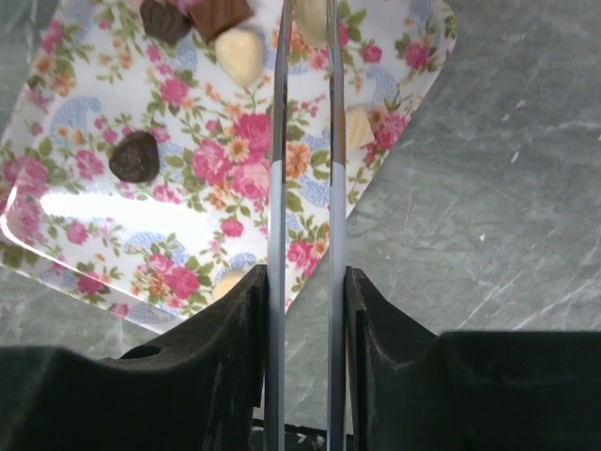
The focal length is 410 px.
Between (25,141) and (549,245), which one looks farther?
(549,245)

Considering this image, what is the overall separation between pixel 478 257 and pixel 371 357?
0.901 ft

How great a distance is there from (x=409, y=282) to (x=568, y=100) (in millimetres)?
184

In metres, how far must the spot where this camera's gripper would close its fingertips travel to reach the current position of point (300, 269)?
0.158

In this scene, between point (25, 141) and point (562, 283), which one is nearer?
point (25, 141)

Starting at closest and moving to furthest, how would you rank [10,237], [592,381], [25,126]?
[592,381] < [25,126] < [10,237]

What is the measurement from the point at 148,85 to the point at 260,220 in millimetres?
115

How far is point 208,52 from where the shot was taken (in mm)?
263

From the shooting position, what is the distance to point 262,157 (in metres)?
0.285

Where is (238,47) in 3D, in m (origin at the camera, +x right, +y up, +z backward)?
(-0.038, 0.108, -0.248)

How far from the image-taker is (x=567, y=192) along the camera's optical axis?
31.5cm

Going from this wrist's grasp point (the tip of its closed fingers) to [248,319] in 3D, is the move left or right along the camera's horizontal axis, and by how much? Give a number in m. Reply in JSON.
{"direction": "left", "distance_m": 0.018}

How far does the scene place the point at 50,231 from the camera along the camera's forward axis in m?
0.293

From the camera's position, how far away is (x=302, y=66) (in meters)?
0.269

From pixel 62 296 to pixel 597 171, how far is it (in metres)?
0.426

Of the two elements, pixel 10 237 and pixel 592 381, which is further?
pixel 10 237

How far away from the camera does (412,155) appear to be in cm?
29.7

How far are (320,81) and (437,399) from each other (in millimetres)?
253

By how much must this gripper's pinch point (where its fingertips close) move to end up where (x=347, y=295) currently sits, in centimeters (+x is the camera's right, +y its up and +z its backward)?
(1.2, -0.4, 1.9)

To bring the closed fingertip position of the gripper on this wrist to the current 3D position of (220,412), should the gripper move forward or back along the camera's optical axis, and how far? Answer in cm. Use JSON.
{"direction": "back", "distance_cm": 6.7}

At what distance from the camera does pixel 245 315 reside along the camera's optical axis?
11.0 centimetres

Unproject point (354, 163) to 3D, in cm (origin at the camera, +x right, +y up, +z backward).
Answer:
(3.9, 4.4, -29.1)

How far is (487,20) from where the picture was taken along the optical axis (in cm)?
27.1

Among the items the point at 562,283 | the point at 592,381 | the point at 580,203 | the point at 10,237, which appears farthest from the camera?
the point at 562,283

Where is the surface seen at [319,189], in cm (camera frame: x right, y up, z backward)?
(1.4, 2.6, -29.6)

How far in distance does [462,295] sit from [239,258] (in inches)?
7.38

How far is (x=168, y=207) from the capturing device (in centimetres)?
29.2
